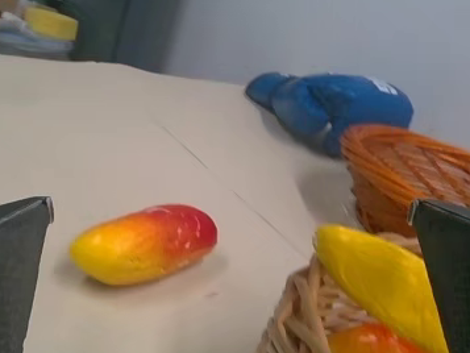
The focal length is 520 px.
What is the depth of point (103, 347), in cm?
29.1
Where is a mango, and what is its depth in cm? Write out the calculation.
Position in the image: (144, 244)
Opposite edges: (133, 212), (156, 279)
Size in pixels = sqrt((156 - 133)^2 + (279 - 212)^2) = 71 px
Real size: about 4.6 cm
Distance = focal length * real size / size in pixels = 520 * 4.6 / 71 = 33.7 cm
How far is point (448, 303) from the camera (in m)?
0.09
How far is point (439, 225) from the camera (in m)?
0.09
